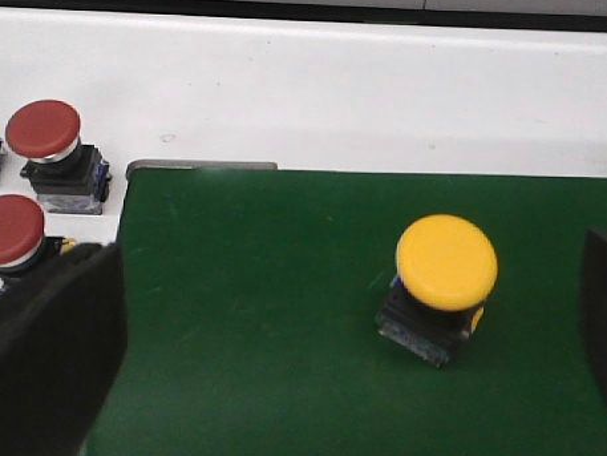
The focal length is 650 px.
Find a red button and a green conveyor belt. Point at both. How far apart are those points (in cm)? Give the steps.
Red button: at (3, 228), depth ≈ 31.4 cm
Green conveyor belt: at (260, 370), depth ≈ 28.8 cm
Offset across the image ≈ 14.0 cm
Depth offset = 31.4 − 28.8 = 2.6 cm
Total distance = √(offset across the image² + depth offset²) = √(14.0² + 2.6²) = 14.2 cm
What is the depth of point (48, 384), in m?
0.077
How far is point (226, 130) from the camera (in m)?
0.445
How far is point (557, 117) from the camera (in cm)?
46.7
